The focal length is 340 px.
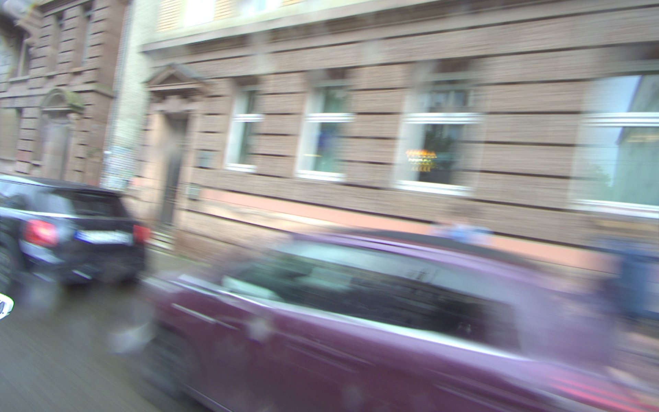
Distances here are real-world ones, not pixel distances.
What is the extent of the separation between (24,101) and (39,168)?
9.86 feet

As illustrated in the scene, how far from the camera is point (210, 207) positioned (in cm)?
731

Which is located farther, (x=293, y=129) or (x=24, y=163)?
(x=24, y=163)

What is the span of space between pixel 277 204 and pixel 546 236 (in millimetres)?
4437

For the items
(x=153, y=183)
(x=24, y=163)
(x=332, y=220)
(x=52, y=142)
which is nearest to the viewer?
(x=332, y=220)

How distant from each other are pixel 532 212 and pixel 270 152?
4.60 meters

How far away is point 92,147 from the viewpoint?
35.1 ft

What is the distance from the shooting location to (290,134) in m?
6.48

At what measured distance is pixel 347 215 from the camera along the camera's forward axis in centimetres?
576

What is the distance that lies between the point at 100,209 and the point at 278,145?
3.13 meters

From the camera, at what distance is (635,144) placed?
4417 mm

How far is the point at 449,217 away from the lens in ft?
16.1

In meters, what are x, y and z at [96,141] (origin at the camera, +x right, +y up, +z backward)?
(-7.47, 2.25, -10.78)

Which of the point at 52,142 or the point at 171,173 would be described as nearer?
the point at 171,173

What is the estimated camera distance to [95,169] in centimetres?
1075

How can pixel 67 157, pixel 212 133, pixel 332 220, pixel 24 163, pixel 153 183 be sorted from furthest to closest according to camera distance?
pixel 24 163 → pixel 67 157 → pixel 153 183 → pixel 212 133 → pixel 332 220

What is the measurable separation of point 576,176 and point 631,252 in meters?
1.93

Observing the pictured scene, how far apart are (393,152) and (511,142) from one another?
1.67m

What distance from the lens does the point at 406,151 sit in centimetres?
572

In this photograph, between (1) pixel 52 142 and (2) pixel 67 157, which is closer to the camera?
(2) pixel 67 157

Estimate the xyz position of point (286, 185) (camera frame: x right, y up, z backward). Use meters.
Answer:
(-0.86, 0.54, -6.48)

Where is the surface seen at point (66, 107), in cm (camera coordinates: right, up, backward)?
(-821, 321, -1052)

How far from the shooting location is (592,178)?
443cm
